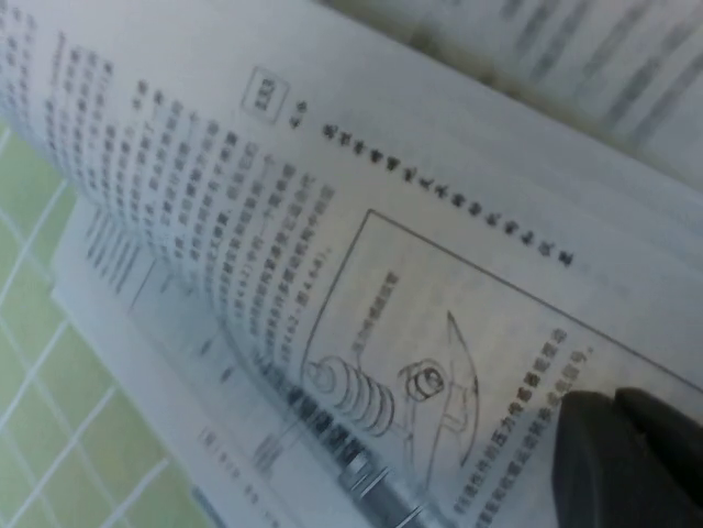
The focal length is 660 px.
The spot at pixel [570, 384] is it farther from camera than the spot at pixel [639, 414]? Reply YES or NO.
Answer: YES
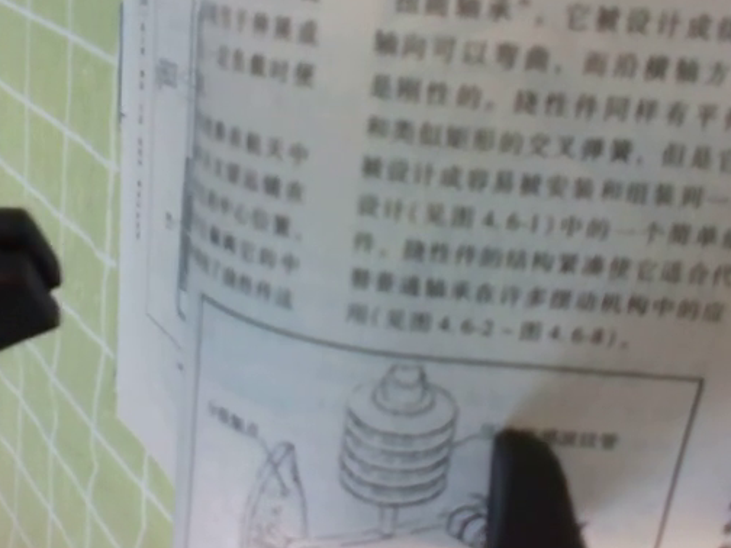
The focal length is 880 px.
The spot at pixel [126, 108] is it farther from camera than the spot at pixel [679, 522]? Reply YES or NO.
Answer: YES
